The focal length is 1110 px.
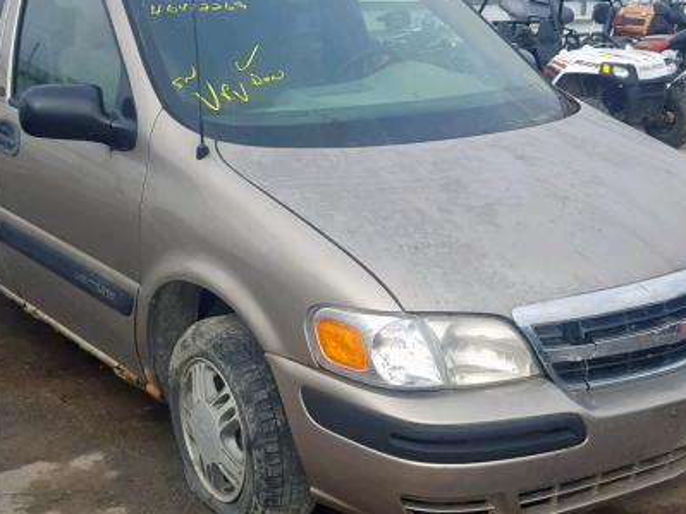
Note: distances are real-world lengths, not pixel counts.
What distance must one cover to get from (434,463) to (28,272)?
2153mm

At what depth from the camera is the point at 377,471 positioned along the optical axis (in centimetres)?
280

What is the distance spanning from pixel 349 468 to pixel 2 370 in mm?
2312

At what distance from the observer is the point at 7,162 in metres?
4.18

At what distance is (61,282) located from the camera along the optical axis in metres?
4.02

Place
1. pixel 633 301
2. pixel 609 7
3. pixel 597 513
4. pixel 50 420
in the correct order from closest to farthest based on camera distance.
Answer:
pixel 633 301 < pixel 597 513 < pixel 50 420 < pixel 609 7

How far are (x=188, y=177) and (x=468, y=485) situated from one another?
1255 mm

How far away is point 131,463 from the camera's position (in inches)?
151

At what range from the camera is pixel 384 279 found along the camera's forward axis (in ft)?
9.31

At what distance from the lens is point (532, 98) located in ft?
13.6

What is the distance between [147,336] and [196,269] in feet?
1.53

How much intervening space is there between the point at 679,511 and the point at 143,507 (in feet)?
5.59

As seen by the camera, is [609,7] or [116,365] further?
[609,7]

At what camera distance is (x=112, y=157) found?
3.62 meters

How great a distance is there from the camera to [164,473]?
12.3ft

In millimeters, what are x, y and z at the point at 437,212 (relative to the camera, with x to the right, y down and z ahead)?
(264, -125, 3108)

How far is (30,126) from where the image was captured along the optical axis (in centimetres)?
348

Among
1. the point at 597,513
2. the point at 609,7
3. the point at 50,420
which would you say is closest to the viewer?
the point at 597,513

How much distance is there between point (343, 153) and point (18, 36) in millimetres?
1589

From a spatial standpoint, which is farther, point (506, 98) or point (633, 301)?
point (506, 98)

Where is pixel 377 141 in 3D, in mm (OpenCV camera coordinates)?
(109, -365, 3517)

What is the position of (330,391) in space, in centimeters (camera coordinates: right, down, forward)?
(-3, 34, 284)
